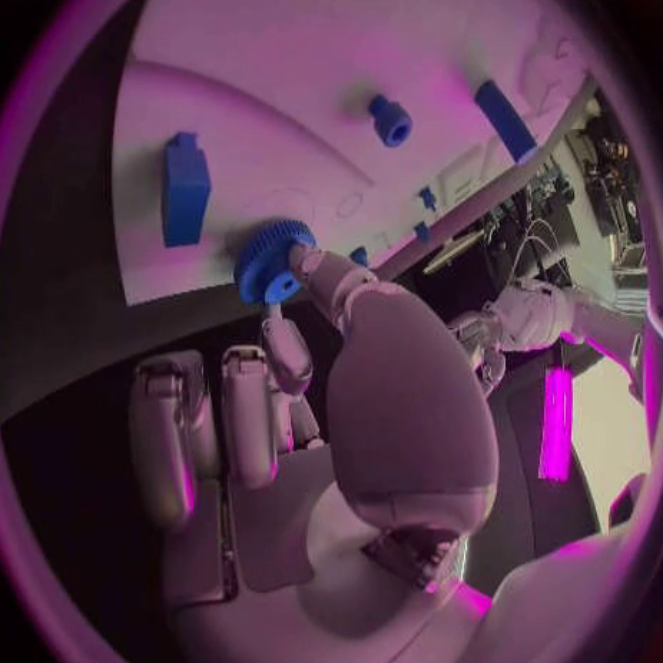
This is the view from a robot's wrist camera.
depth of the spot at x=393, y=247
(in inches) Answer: It's about 13.0 in away.
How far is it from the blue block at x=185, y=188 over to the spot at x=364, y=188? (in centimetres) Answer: My estimate is 12.7 cm.
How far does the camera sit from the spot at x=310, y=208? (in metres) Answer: The depth is 0.126 m.
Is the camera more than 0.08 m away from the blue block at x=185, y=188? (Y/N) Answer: N.
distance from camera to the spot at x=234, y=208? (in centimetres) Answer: About 8.9 cm from the camera.
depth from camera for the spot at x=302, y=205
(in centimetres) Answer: Approximately 11.9 cm.
